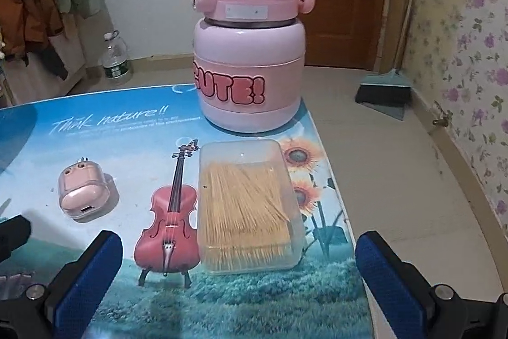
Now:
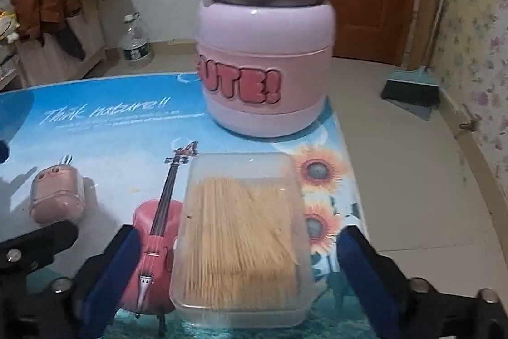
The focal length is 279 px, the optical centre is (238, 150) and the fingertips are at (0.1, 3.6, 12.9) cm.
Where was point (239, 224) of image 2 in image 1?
[241, 197]
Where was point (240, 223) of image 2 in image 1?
[242, 196]
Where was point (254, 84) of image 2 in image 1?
[244, 89]
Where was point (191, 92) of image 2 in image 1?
[187, 100]
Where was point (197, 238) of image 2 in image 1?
[209, 208]
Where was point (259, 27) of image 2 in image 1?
[246, 44]
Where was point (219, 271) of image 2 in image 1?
[230, 231]
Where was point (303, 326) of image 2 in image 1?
[299, 268]
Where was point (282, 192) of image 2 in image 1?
[271, 173]
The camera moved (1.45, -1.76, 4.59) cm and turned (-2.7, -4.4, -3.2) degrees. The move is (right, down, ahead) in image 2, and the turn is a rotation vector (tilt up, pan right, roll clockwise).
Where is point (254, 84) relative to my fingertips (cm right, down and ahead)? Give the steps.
Match in image 1: (244, 89)
Lens distortion: too large to triangulate
Estimated depth ≈ 17.5 cm
Right of the camera ≈ 1.0 cm
Down from the camera ≈ -4.3 cm
Offset = (right, down, depth) − fingertips = (1.0, -4.3, 17.5) − (0.1, 3.6, 12.9) = (0.9, -7.9, 4.6) cm
Between the fingers? no
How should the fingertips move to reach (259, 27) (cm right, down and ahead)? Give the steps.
Match in image 1: (246, 44)
Lens distortion: small
With the camera's turn undone = (246, 44) rotated by (2.7, 4.4, 3.2) degrees = (274, 29)
Shift in x = 274 − 259 = 15 px
Pixels from centre = 274 − 238 = 36 px
Depth = (focal length × move right − pixels from centre × move ahead) / shift = (279 × 1.45 − 36 × 4.59) / 15 = (404.55 − 165.24) / 15 = 239.31 / 15 = 16.0 cm
Right of the camera ≈ 1.3 cm
Down from the camera ≈ -7.6 cm
Offset = (right, down, depth) − fingertips = (1.3, -7.6, 16.0) − (0.1, 3.6, 12.9) = (1.2, -11.2, 3.1) cm
Between the fingers? no
